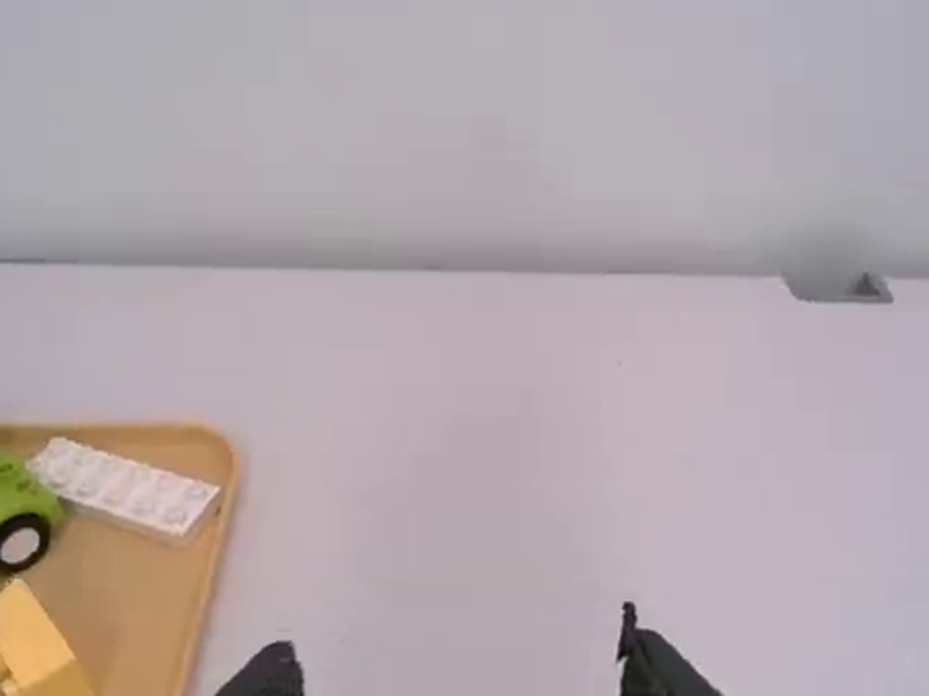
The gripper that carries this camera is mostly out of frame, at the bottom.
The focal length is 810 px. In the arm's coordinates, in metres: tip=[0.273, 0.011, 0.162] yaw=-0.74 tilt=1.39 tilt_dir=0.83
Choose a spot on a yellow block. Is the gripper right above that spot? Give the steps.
Yellow block: at (40, 659)
Where the gripper would land: below the image
Offset right in the image ≈ -0.149 m
Offset up in the image ≈ 0.114 m
Image right, in the arm's axes = (cos(yaw), sin(yaw)) = (cos(-0.74), sin(-0.74)) = (0.738, -0.674)
Image up, in the arm's axes = (-sin(yaw), cos(yaw)) = (0.674, 0.738)
Move = offset right · image right + offset up · image up = -0.149 · (0.738, -0.674) + 0.114 · (0.674, 0.738) = (-0.033, 0.185) m
Goal = tip + move = (0.273, 0.011) + (-0.033, 0.185) = (0.240, 0.196) m
Distance to move = √((-0.033)² + 0.185²) = 0.188 m
Lined up (within 0.02 m)? 0.188 ≥ 0.02, so no
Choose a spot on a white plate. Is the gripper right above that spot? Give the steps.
White plate: at (128, 486)
Where the gripper would land: below the image
Offset right in the image ≈ -0.155 m
Offset up in the image ≈ 0.220 m
Image right, in the arm's axes = (cos(yaw), sin(yaw)) = (cos(-0.74), sin(-0.74)) = (0.738, -0.674)
Image up, in the arm's axes = (-sin(yaw), cos(yaw)) = (0.674, 0.738)
Move = offset right · image right + offset up · image up = -0.155 · (0.738, -0.674) + 0.220 · (0.674, 0.738) = (0.034, 0.267) m
Goal = tip + move = (0.273, 0.011) + (0.034, 0.267) = (0.307, 0.278) m
Distance to move = √(0.034² + 0.267²) = 0.269 m
Lined up (within 0.02 m)? 0.269 ≥ 0.02, so no
